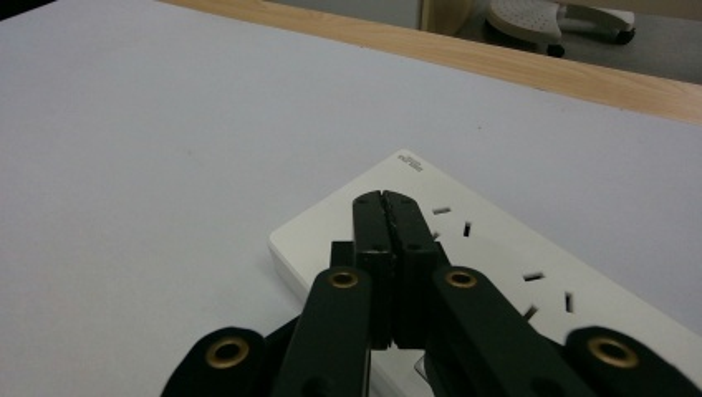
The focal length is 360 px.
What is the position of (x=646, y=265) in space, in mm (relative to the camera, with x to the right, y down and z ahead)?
(132, 30, 160)

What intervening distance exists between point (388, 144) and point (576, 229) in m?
0.112

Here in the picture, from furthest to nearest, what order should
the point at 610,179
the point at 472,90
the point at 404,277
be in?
the point at 472,90
the point at 610,179
the point at 404,277

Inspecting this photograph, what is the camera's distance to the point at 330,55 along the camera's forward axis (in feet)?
1.008

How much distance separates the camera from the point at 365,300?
65 millimetres

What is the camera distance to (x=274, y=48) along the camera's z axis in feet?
1.061

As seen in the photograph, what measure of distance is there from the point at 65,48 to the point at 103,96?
0.404 feet

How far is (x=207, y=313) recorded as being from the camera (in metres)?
0.156

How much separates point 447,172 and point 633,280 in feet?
0.322

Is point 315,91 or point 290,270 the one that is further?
point 315,91

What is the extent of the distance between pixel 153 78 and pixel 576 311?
33.1 cm

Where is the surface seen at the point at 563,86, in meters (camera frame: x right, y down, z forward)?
(0.176, -0.092, 0.295)

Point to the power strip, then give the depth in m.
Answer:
(487,248), 0.141 m

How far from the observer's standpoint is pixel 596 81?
0.297m

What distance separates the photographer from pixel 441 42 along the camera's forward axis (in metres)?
0.358

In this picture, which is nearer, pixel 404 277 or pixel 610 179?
pixel 404 277

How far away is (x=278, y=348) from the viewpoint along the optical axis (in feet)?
0.207

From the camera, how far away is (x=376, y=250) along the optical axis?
78mm
